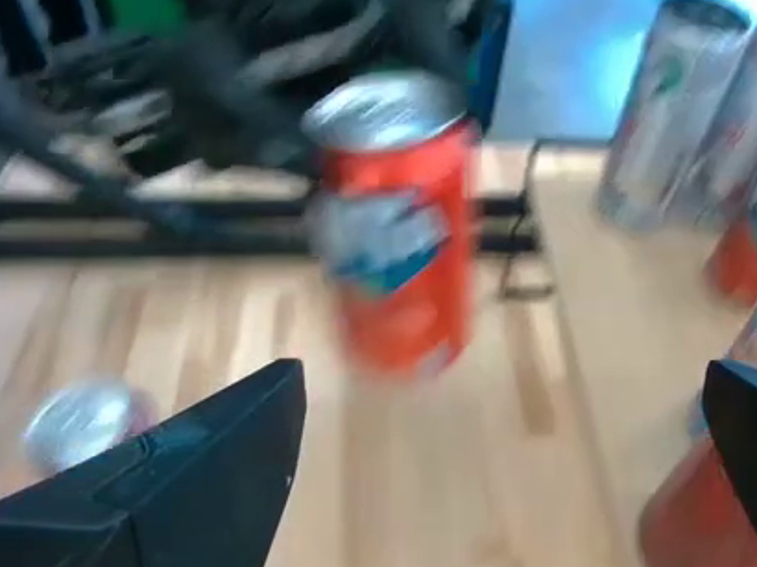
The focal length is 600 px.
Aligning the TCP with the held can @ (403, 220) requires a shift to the left.
